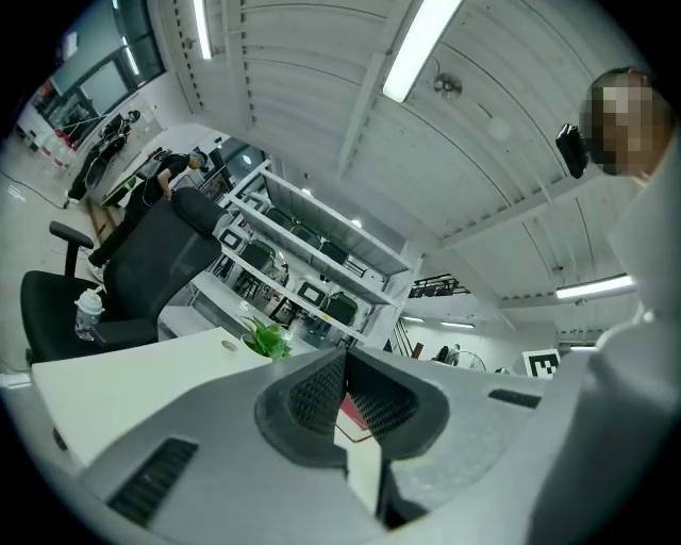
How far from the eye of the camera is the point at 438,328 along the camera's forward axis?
486.5 centimetres

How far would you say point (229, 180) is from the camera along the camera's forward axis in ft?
14.49

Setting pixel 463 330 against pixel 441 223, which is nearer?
pixel 441 223

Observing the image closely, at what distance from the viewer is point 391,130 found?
135.4 cm

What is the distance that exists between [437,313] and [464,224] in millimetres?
4182

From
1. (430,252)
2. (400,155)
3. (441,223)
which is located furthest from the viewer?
(430,252)

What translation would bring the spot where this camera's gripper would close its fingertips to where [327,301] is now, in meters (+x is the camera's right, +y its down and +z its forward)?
(-0.161, 0.239, 1.324)

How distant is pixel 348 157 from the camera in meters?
1.78

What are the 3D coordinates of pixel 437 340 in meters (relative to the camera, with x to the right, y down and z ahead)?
(3.124, 2.350, 4.648)

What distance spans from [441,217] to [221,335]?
101.38 inches

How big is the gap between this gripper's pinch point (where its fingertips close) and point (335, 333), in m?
4.34

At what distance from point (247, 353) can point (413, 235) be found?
2.51 meters

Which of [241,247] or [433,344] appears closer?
[241,247]

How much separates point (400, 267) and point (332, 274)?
2.432 ft

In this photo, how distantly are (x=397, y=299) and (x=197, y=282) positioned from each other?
186.0cm

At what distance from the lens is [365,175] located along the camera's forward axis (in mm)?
2088

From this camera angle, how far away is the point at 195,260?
0.53 meters

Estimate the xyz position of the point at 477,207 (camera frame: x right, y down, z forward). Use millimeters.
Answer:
(1615, -762, 1541)

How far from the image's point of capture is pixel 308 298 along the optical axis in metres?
1.38

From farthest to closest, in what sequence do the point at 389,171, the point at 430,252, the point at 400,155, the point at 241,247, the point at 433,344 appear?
the point at 433,344 > the point at 430,252 > the point at 389,171 > the point at 400,155 > the point at 241,247

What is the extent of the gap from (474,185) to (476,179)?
8.8 cm

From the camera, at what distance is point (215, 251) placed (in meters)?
0.58

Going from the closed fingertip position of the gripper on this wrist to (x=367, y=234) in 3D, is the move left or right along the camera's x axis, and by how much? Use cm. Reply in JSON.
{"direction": "right", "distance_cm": 21.8}

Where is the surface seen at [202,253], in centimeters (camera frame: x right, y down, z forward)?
(-60.2, -6.8, 55.2)

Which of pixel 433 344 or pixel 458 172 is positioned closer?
pixel 458 172

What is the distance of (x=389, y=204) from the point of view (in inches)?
90.48

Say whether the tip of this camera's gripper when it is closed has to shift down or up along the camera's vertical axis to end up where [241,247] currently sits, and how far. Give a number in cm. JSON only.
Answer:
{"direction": "up", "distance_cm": 26.2}
